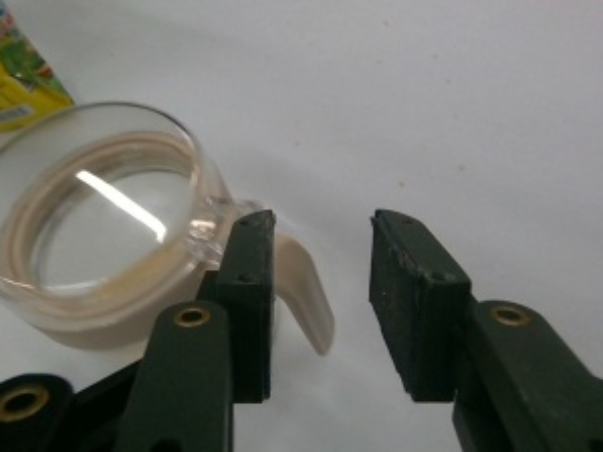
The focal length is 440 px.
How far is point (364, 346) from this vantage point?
20.0 cm

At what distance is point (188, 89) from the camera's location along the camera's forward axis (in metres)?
0.33

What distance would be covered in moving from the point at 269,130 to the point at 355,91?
2.52 inches

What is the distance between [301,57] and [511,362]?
0.993 feet

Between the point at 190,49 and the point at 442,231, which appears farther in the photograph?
the point at 190,49

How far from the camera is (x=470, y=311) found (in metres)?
0.07

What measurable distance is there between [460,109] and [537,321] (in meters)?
0.23

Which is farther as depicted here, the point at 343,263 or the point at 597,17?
the point at 597,17

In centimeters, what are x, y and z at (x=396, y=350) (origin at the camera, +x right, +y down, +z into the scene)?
(1.9, 2.5, 8.8)

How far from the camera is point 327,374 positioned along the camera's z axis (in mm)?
196

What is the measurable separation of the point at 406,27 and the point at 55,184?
0.27 m

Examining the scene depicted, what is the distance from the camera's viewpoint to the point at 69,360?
221 mm

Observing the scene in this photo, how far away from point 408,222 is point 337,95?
214 mm

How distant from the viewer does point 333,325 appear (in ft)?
0.67

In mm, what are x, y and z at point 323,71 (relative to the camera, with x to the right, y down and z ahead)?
(16, -110, 312)

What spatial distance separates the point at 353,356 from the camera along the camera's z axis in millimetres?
199

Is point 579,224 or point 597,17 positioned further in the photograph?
point 597,17

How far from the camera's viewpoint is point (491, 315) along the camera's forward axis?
7.2 cm

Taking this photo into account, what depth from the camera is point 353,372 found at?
0.20 meters

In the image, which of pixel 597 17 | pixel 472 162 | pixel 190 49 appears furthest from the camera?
pixel 190 49

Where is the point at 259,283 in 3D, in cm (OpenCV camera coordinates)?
(-0.7, 1.0, 7.6)

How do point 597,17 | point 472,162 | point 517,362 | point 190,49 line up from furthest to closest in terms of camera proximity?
point 190,49, point 597,17, point 472,162, point 517,362

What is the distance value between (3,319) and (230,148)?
0.17 meters
